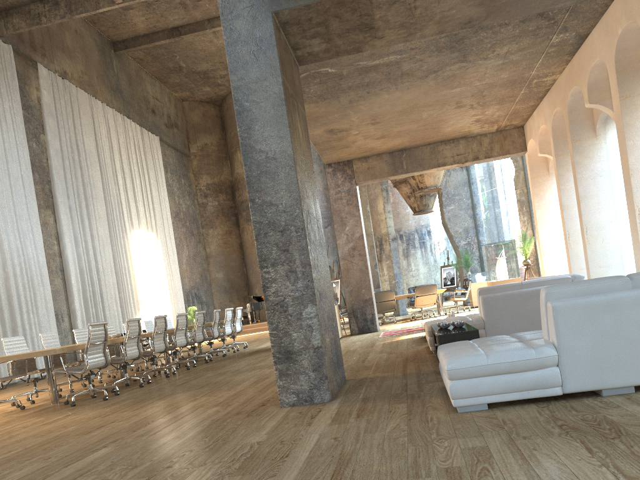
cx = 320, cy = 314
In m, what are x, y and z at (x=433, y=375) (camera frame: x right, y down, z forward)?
(1.06, 0.57, 5.15)

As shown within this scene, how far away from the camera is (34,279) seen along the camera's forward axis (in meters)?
13.9

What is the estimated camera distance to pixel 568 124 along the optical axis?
8.74m

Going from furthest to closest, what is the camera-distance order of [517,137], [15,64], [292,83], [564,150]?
[15,64]
[517,137]
[564,150]
[292,83]

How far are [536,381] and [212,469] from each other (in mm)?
2030

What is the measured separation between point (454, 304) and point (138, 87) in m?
15.3

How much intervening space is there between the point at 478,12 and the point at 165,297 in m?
18.1

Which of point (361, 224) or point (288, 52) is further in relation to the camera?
point (361, 224)

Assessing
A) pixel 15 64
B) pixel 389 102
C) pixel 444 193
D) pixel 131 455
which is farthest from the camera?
pixel 444 193

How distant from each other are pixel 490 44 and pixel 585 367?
18.0ft

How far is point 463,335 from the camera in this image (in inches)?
199

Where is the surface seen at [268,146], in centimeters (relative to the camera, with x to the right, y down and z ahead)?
(-43, -140, 459)

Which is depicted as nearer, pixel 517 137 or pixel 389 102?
pixel 389 102

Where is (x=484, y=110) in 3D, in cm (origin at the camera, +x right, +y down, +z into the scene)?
(300, -372, 1005)

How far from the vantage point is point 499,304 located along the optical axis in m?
6.60

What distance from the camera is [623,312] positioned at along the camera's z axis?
10.9 feet

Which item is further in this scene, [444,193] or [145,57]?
[145,57]

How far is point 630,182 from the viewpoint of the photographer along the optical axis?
680cm

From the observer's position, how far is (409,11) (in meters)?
4.86

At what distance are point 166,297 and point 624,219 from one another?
22006mm

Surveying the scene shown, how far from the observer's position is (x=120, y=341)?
8.12 metres

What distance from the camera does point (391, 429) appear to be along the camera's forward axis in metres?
3.37

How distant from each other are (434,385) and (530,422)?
1.56 metres
